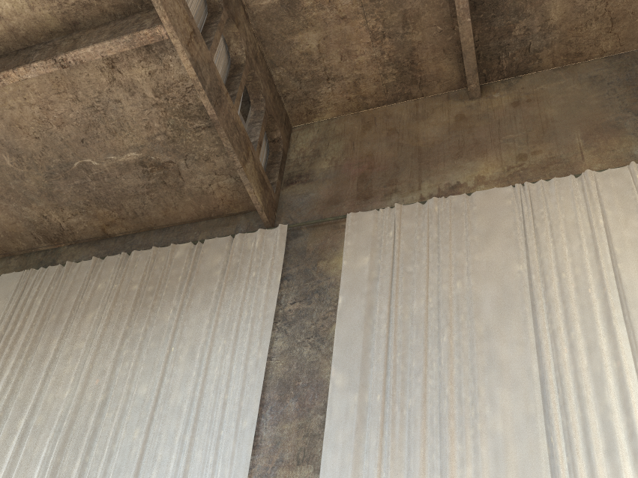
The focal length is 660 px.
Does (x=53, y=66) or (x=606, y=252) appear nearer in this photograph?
(x=606, y=252)

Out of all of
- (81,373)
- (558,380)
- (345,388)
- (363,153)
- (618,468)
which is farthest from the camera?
(363,153)

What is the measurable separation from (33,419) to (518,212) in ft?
25.0

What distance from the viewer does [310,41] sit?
11.7 metres

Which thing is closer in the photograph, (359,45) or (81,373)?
(81,373)

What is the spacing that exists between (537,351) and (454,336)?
3.33 ft

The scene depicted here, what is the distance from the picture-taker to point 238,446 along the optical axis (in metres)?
7.99

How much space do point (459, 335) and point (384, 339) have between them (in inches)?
36.7

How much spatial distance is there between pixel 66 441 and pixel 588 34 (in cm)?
1016

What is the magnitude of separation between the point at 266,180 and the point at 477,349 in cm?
476

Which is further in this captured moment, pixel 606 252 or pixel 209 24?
pixel 209 24

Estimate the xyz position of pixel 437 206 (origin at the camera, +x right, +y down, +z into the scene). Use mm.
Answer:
(1738, -461, 9916)

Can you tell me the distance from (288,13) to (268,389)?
6.25 meters

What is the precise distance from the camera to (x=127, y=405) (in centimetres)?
905

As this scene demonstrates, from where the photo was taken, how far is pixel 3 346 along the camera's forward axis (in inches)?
423

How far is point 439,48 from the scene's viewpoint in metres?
11.6

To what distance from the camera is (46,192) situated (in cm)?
1161

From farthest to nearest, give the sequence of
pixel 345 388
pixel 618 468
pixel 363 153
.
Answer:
1. pixel 363 153
2. pixel 345 388
3. pixel 618 468

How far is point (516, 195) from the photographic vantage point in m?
9.58

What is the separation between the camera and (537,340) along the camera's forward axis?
25.7ft

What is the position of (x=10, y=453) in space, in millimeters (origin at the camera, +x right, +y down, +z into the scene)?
(-4442, 3058, 9018)

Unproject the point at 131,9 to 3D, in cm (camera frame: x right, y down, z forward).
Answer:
(-247, -298, 914)

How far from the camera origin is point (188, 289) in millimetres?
10391
